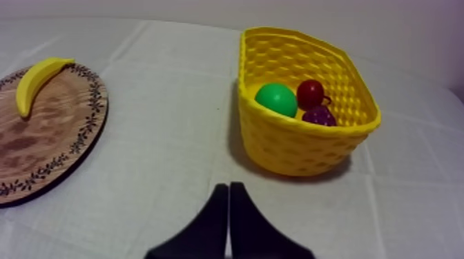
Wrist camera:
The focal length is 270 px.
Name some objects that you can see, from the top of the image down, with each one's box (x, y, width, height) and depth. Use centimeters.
- yellow basket: [238, 28, 143, 148]; 28.3 cm
- yellow banana: [16, 57, 59, 61]; 33.4 cm
- round wooden board: [0, 63, 108, 144]; 34.3 cm
- red cherry: [296, 80, 34, 31]; 41.4 cm
- green ball: [255, 83, 43, 34]; 36.0 cm
- purple grapes: [302, 105, 34, 21]; 35.6 cm

